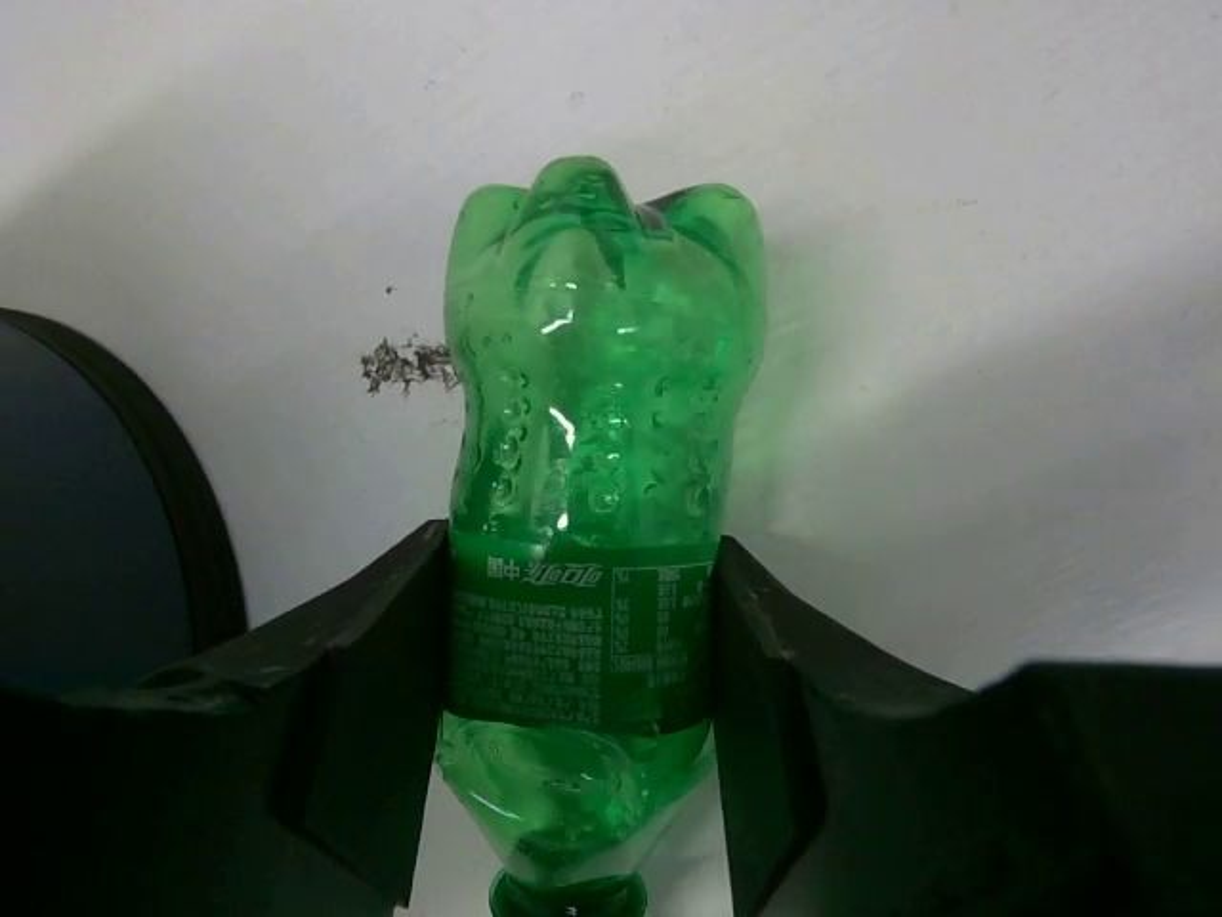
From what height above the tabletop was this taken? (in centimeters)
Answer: 17.0 centimetres
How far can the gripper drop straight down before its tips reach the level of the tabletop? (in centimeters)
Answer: 2.7 centimetres
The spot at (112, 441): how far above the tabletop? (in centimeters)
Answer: 2.2 centimetres
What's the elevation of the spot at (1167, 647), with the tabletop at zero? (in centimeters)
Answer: 0.0 centimetres
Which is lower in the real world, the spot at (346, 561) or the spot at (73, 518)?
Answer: The spot at (346, 561)
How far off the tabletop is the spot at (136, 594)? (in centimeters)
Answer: 2.7 centimetres
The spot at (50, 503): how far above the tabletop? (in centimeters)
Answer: 4.3 centimetres
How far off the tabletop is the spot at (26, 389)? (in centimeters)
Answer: 2.9 centimetres
